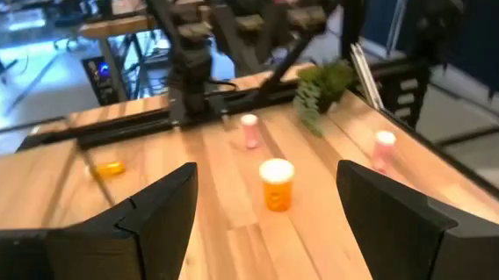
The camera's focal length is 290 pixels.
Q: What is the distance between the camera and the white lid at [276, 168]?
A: 39.1 centimetres
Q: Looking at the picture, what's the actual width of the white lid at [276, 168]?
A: 4.6 centimetres
